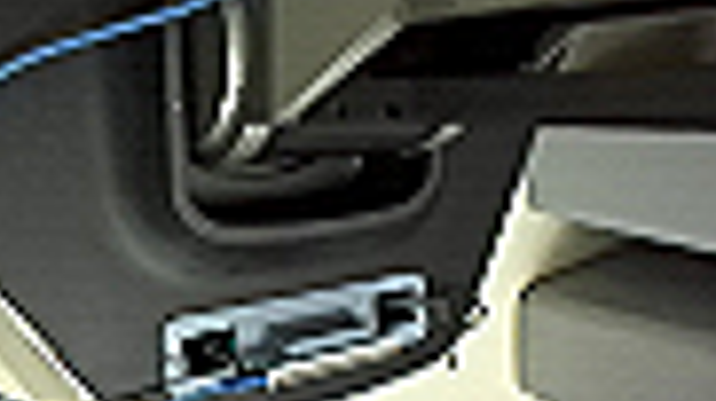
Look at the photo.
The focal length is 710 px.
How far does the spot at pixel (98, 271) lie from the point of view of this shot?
40.0 centimetres.

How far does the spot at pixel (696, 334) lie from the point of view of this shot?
100.4 centimetres.

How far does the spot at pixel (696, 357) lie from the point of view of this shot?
99.6 centimetres.

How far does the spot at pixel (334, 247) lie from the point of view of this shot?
51.0 centimetres.

